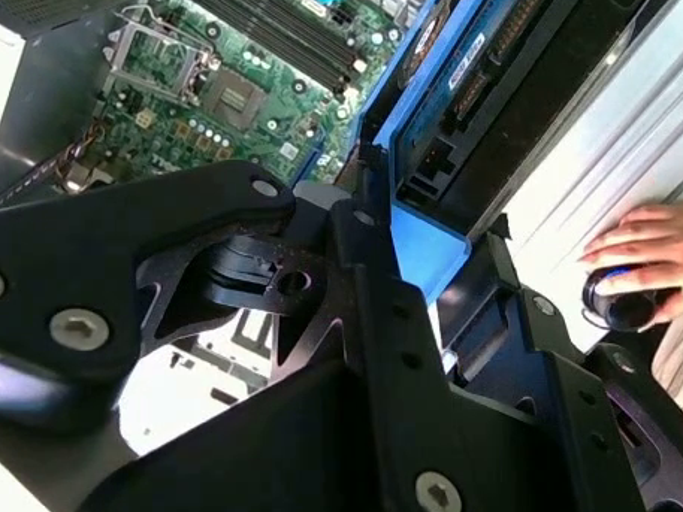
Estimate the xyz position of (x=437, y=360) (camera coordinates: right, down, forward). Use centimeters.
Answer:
(1.4, 1.5, 8.5)

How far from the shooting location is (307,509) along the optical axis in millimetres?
64

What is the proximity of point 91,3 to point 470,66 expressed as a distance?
353mm

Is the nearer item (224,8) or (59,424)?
(59,424)

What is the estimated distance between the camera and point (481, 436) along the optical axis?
8.4 centimetres

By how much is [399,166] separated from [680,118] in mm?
406

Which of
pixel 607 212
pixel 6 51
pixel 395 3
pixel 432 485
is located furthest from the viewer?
pixel 607 212

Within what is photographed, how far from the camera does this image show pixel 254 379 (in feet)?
1.55

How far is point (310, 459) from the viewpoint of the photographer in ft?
0.23

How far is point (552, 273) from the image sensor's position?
1.791 ft

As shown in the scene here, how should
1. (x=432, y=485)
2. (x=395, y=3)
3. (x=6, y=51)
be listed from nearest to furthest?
1. (x=432, y=485)
2. (x=6, y=51)
3. (x=395, y=3)

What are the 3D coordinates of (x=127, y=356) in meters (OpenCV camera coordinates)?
(-0.024, 0.011, 0.069)

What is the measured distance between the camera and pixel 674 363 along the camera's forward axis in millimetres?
767

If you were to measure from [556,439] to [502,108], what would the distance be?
0.08 metres

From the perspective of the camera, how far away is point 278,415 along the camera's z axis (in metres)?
0.07

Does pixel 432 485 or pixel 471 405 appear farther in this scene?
pixel 471 405

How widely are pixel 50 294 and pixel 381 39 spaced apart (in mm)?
400

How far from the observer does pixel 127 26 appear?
0.43m

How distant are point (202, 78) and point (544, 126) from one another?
1.253 feet

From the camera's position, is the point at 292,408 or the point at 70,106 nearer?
the point at 292,408

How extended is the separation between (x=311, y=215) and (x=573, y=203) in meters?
0.44

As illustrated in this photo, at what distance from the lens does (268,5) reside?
430 mm

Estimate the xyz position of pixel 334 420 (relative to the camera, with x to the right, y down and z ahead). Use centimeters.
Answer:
(-0.1, 2.1, 7.7)
